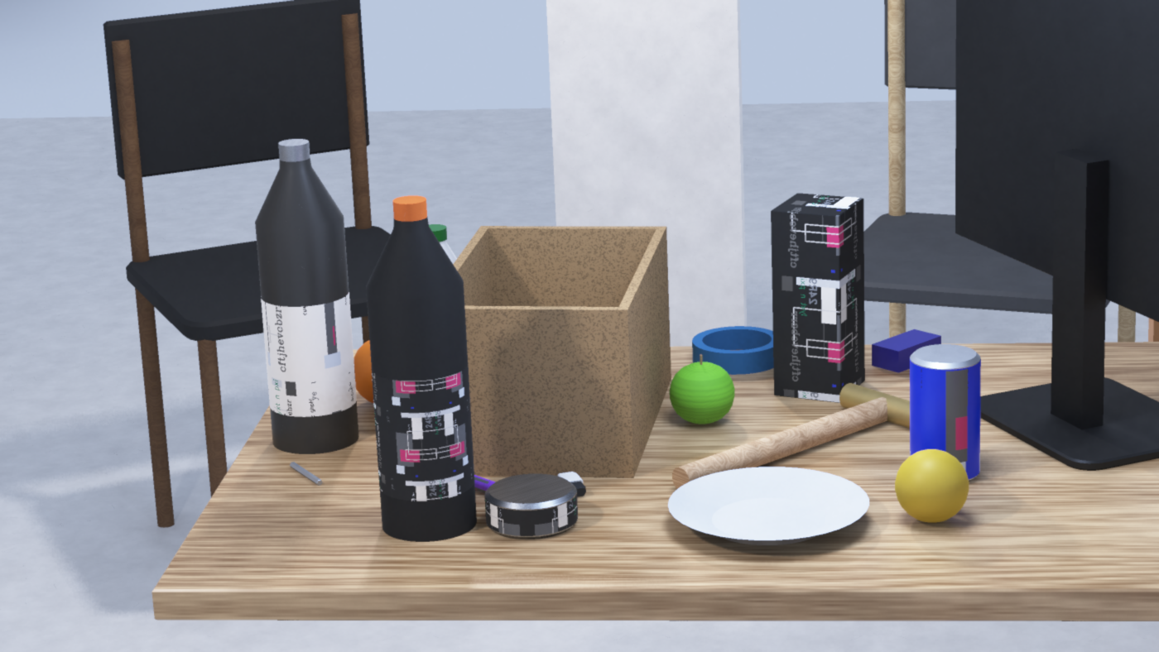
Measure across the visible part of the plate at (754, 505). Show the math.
True span ≈ 18.3 cm
Endpoints: (668, 505), (868, 505)
Apparent span = 868 - 668 = 200 px
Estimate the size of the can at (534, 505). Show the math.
True span ≈ 8.4 cm
Endpoints: (485, 508), (577, 504)
Apparent span = sqrt((577 - 485)^2 + (508 - 504)^2) = 92 px
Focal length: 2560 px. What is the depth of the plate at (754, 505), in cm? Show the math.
Distance from the camera = focal length * true span / apparent span = 2560 * 18.3 / 200 = 234.2 cm
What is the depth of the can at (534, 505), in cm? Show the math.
Distance from the camera = focal length * true span / apparent span = 2560 * 8.4 / 92 = 233.7 cm
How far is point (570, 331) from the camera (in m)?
2.437
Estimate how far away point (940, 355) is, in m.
2.407
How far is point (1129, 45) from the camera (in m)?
2.394
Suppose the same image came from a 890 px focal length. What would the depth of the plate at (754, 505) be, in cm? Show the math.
Distance from the camera = focal length * true span / apparent span = 890 * 18.3 / 200 = 81.4 cm
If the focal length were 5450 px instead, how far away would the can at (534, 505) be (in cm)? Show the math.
Distance from the camera = focal length * true span / apparent span = 5450 * 8.4 / 92 = 497.6 cm
